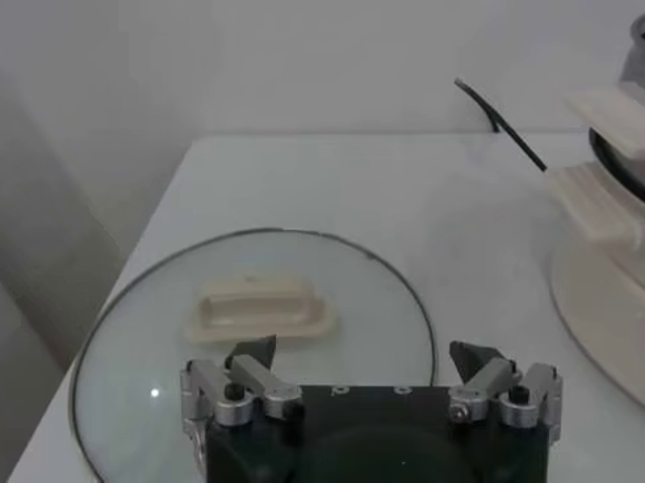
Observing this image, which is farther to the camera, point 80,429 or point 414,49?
point 414,49

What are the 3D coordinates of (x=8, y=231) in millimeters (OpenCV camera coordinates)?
(-537, -17, 758)

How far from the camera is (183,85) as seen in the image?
0.600 m

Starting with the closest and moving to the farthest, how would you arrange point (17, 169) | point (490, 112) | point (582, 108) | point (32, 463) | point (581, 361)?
point (582, 108) < point (32, 463) < point (581, 361) < point (490, 112) < point (17, 169)

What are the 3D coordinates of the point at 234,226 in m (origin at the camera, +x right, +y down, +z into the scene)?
(-0.097, -0.017, 0.484)

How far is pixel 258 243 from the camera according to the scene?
1.479 ft

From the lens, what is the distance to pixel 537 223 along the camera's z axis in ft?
1.559

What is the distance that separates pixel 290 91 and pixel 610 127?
44.7 cm

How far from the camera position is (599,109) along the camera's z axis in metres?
0.254

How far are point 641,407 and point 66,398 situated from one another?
1.407 ft

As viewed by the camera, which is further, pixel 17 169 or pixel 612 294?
pixel 17 169

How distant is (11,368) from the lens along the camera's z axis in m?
0.677

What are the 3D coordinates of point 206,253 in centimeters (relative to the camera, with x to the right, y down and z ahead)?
(-11.6, 1.3, 44.0)

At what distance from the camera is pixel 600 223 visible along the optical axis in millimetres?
269

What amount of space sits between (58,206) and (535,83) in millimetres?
764

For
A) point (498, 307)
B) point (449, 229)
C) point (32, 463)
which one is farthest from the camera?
point (449, 229)

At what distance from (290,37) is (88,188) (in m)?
0.403

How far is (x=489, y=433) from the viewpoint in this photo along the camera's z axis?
135 millimetres

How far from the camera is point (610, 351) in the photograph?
31.5 centimetres

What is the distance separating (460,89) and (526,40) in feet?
0.332

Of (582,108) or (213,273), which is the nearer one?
(582,108)

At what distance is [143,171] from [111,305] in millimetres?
350

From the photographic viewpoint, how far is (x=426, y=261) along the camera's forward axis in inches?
17.10
